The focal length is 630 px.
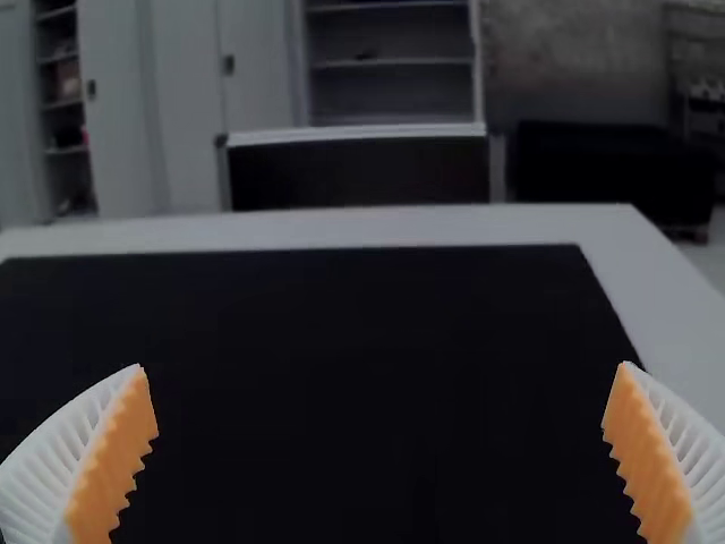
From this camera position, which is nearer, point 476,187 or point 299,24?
point 476,187

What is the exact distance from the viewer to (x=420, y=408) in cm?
51.6

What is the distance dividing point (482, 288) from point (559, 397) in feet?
0.80

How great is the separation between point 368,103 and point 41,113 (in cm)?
233.6

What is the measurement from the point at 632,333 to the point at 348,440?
335 mm

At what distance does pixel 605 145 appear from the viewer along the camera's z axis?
118.07 inches

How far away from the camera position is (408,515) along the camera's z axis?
1.293 feet

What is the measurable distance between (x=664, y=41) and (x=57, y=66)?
4.21 metres

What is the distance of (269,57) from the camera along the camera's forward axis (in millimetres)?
3376

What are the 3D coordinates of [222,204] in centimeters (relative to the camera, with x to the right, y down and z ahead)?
(-43.0, -22.9, 176.9)

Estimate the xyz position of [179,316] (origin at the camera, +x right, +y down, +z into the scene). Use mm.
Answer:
(-225, 39, 708)

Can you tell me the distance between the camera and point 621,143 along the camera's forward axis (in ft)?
10.13

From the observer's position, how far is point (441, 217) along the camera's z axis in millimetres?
1058

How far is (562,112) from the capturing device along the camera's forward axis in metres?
3.81

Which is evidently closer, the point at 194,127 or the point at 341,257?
the point at 341,257

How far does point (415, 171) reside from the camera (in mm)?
1653

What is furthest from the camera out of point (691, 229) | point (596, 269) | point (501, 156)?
point (691, 229)

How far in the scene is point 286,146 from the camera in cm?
167.3

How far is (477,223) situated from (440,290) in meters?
0.30

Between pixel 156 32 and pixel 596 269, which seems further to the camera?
pixel 156 32

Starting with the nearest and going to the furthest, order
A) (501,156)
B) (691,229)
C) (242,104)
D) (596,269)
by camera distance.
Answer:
(596,269), (501,156), (691,229), (242,104)

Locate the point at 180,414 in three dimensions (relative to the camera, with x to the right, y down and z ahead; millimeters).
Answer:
(-166, 114, 517)

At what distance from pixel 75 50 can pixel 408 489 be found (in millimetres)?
4157
